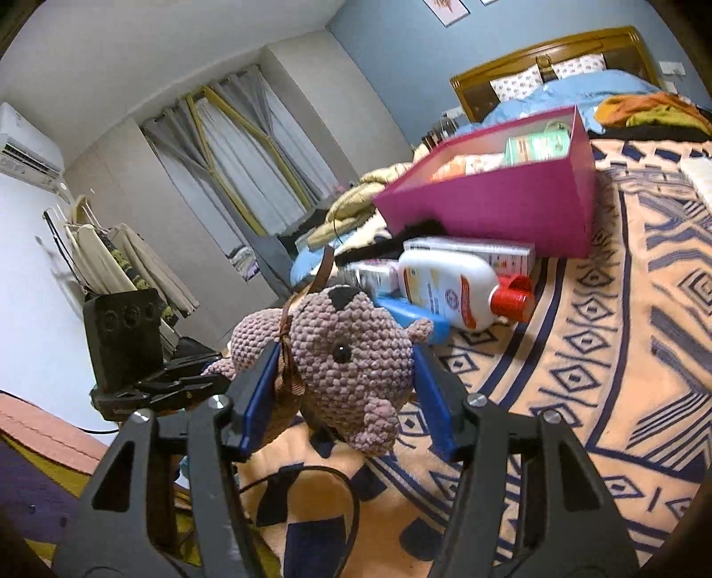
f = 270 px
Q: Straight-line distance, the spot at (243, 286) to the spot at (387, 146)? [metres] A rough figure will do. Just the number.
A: 2.0
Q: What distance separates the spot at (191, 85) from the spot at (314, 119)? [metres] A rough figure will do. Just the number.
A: 1.3
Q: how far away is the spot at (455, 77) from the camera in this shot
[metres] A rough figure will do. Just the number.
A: 1.7
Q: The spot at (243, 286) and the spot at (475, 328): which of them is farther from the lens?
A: spot at (243, 286)
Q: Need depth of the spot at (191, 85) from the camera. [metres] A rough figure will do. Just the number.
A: 1.8
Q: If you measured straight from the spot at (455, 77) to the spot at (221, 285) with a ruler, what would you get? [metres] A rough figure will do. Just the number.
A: 2.7
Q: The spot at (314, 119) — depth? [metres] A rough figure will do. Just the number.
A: 2.3
